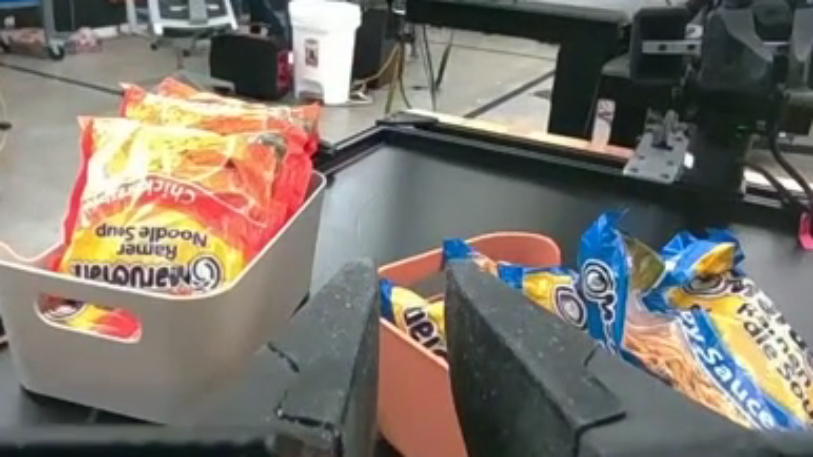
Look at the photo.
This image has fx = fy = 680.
For the jaws to reach the orange tray located at (418, 415), they need to travel 19mm to the right, 154mm down and 154mm forward.
Right now, the blue-and-yellow noodle packet located at (413, 312) is 217mm from the gripper tips.
